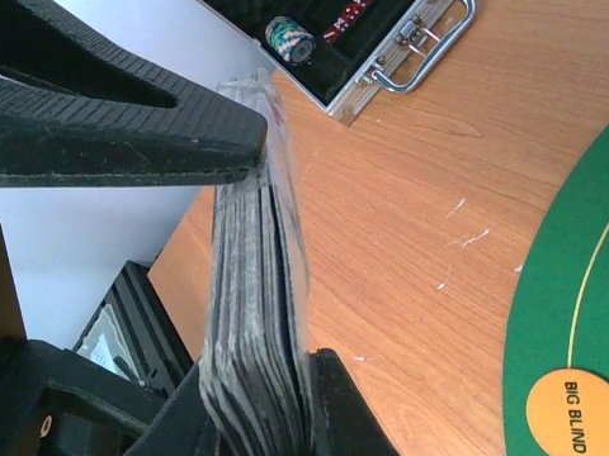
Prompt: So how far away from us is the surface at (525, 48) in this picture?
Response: 38.2 cm

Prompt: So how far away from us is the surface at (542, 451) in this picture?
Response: 28.3 cm

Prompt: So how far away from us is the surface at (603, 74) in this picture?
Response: 33.5 cm

